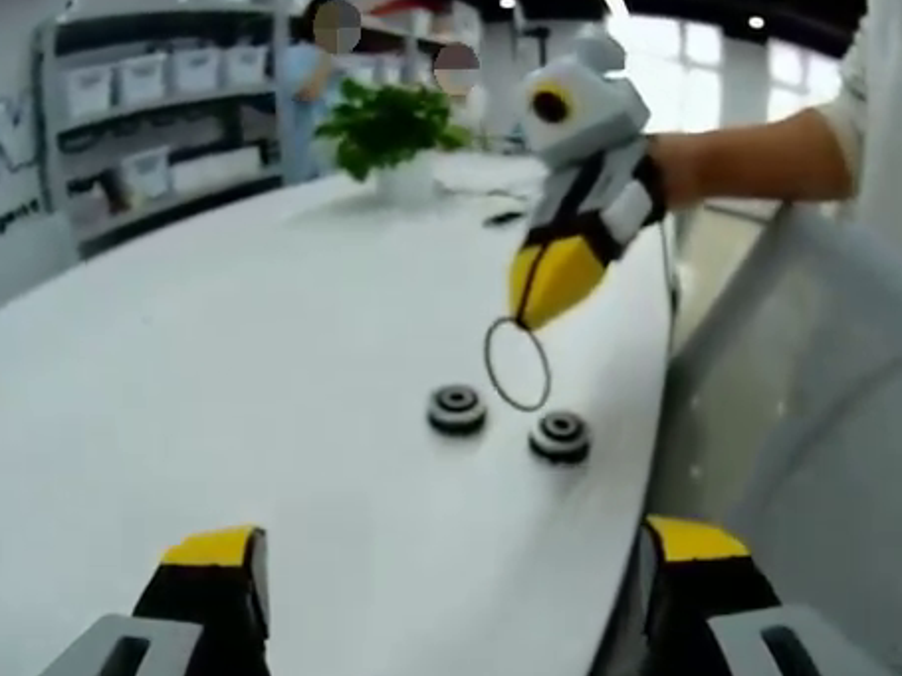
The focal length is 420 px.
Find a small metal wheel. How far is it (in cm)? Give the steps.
Location: (458, 413)
Endpoints: (429, 410), (486, 410)
Apparent size = 486 - 429 = 57 px
Real size ≈ 4.0 cm
Distance = focal length * real size / apparent size = 420 * 4.0 / 57 = 29.5 cm
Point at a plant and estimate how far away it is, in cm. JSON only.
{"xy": [379, 125], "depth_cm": 81.1}
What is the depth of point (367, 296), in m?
0.497
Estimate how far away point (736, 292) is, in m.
0.307
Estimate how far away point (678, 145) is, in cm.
25.2
